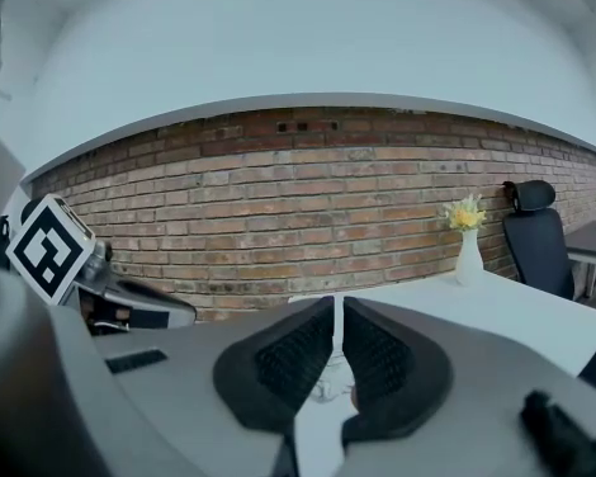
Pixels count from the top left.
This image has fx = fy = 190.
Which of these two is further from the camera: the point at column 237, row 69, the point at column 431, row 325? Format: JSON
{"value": "point at column 237, row 69"}
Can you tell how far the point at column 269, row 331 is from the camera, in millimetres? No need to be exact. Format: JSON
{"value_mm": 78}
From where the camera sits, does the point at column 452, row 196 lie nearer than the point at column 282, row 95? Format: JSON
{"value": false}
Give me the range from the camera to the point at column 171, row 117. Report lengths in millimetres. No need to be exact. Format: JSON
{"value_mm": 586}
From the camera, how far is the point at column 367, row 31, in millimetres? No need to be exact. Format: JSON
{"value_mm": 408}
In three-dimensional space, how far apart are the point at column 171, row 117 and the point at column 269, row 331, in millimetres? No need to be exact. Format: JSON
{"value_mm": 836}
